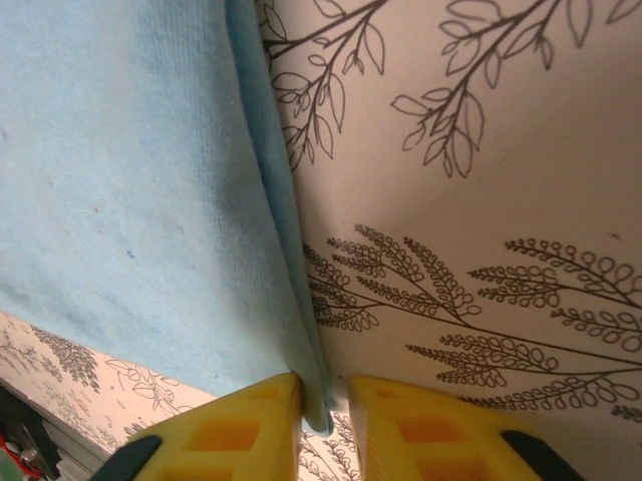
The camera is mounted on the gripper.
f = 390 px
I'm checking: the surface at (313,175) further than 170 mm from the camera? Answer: nope
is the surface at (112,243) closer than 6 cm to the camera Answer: nope
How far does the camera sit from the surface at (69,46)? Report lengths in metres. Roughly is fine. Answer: The depth is 0.08 m.
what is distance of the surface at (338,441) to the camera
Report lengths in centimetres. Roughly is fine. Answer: About 10 cm.
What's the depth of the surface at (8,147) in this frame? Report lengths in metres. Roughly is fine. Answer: About 0.12 m from the camera.
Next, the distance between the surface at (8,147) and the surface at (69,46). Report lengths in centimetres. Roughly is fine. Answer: roughly 6 cm
